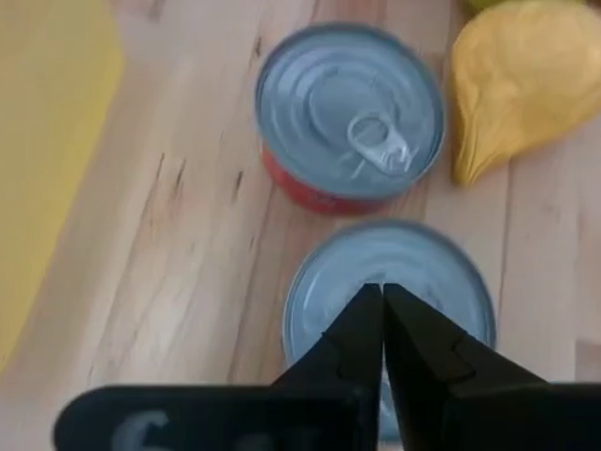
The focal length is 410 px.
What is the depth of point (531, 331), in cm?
20.3
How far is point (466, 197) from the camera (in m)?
0.216
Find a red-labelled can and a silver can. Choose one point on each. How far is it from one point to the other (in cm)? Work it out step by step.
Red-labelled can: pixel (351, 113), depth ~ 18.3 cm
Silver can: pixel (391, 259), depth ~ 16.8 cm
Difference in the image plane ~ 6.7 cm
Depth difference = 18.3 - 16.8 = 1.5 cm
Total distance = sqrt(difference in the image plane**2 + depth difference**2) = sqrt(6.7**2 + 1.5**2) = 6.9 cm
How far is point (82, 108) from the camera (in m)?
0.192
